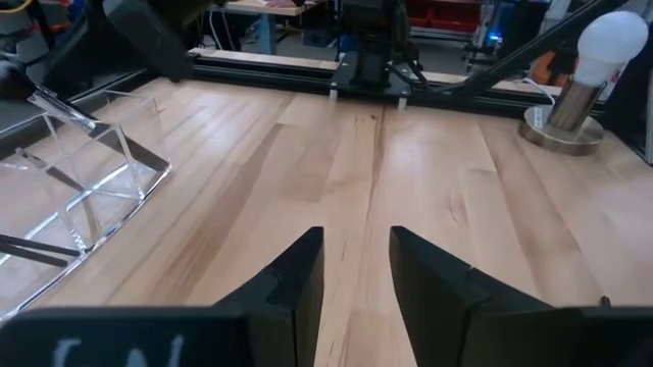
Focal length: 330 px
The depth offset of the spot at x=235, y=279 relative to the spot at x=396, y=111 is -25.0 cm.
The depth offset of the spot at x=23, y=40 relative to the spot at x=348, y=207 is 173.9 cm.
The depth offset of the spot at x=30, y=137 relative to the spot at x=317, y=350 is 16.9 cm.
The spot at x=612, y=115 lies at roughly 45.9 cm from the camera.
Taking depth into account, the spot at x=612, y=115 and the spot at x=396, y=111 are 30.1 cm apart.
